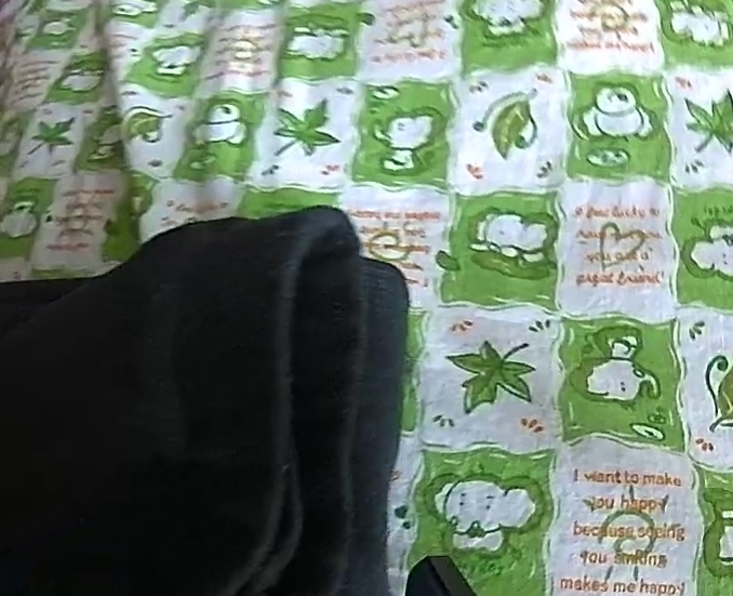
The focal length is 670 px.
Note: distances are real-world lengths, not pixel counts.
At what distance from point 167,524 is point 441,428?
0.088 m

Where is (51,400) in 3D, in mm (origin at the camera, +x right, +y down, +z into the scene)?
(-78, 25, 152)

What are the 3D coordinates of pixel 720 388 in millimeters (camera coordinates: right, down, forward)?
(110, 23, 181)

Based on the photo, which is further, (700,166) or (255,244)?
(700,166)

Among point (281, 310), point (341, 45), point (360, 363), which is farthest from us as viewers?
point (341, 45)

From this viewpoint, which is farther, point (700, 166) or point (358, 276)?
point (700, 166)

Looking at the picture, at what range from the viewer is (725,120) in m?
0.218

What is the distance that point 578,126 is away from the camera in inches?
9.21

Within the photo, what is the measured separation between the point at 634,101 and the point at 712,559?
6.27 inches

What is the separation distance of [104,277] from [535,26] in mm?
191

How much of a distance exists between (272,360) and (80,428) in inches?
2.22

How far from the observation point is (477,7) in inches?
10.07

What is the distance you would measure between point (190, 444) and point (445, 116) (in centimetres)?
16.7

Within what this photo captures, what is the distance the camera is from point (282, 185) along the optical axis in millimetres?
259

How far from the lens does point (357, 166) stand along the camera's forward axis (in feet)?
0.836

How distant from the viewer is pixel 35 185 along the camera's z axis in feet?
0.983

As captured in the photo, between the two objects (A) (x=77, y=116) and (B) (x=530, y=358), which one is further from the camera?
(A) (x=77, y=116)

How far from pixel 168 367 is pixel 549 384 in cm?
11.2

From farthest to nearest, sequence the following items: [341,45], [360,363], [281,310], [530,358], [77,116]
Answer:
[77,116], [341,45], [530,358], [360,363], [281,310]

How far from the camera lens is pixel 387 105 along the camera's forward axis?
0.849 ft

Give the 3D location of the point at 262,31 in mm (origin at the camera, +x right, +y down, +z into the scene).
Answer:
(-43, -125, 292)

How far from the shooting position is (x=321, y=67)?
273 mm

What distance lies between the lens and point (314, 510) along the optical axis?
0.132m
